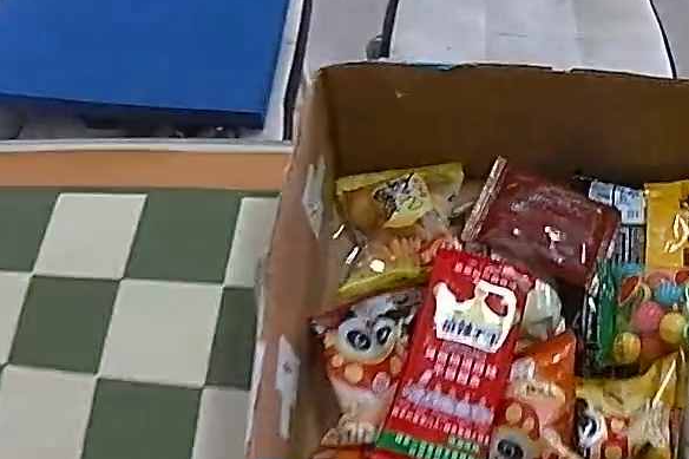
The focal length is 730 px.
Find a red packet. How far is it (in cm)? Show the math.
Location: (458, 371)
Edges: (403, 355), (508, 389)
Size in pixels = √((508 − 403)² + (389 − 355)²) = 110 px
Real size ≈ 6.1 cm
Distance from the camera = focal length × real size / size in pixels = 730 × 6.1 / 110 = 40.5 cm
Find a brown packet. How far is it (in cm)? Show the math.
Location: (546, 217)
Edges: (479, 198), (603, 258)
Size in pixels = √((603 − 479)² + (258 − 198)²) = 138 px
Real size ≈ 8.8 cm
Distance from the camera = focal length × real size / size in pixels = 730 × 8.8 / 138 = 46.6 cm
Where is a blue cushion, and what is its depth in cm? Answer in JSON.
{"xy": [133, 28], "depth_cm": 89.6}
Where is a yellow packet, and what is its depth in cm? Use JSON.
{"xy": [688, 211], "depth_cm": 47.3}
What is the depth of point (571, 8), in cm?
127.9
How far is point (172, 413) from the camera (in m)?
0.446
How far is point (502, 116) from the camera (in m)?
0.468
